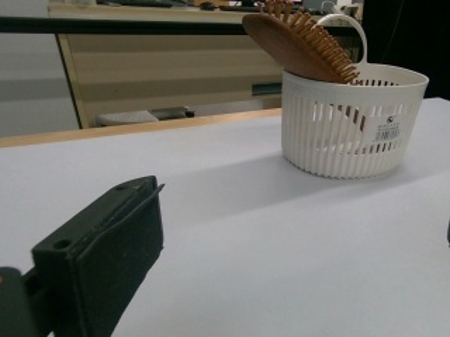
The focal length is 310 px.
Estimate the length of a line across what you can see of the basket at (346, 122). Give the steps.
Actual size ≈ 14.4 cm
Opposite edges: (282, 79), (413, 122)
Size in pixels = √((413 − 282)² + (122 − 79)²) = 138 px
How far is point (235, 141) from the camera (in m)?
0.41
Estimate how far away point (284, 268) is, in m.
0.21
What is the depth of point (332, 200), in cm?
29.2
